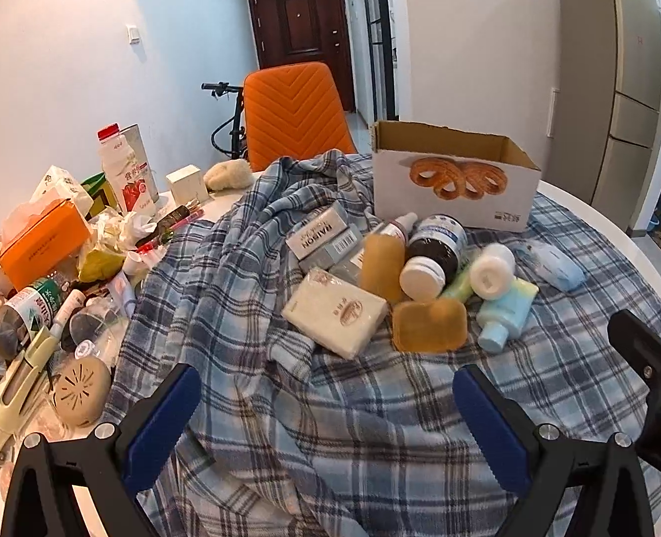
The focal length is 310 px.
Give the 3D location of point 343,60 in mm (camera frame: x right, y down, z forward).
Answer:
(177, -2706, 3290)

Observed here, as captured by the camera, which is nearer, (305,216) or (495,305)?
(495,305)

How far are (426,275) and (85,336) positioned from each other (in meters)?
0.368

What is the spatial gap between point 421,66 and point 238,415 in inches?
63.40

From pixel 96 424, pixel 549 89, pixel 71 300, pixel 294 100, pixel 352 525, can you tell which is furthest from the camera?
pixel 549 89

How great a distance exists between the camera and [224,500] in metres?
0.146

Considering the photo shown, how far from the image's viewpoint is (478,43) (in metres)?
1.111

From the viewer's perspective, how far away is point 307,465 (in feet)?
0.514

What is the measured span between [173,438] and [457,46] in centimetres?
173.1

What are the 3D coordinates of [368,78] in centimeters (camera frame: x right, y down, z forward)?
(41.7, -204.5, 280.8)

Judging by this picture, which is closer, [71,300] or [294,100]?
[71,300]

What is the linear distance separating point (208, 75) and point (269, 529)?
2.387m

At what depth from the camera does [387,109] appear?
241.9 cm

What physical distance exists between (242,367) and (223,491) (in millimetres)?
108

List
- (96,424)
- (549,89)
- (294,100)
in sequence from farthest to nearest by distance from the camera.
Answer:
(549,89) → (294,100) → (96,424)

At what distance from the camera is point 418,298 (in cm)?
26.3

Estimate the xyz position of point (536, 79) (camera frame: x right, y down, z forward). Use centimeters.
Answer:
(117.3, -108.9, 118.5)

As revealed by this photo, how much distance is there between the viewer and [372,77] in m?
2.695

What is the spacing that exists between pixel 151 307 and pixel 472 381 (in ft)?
0.934

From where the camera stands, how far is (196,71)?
1.531m

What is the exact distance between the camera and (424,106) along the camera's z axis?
4.529ft

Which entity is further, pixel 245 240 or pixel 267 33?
pixel 267 33

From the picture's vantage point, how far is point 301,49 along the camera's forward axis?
124.85 inches
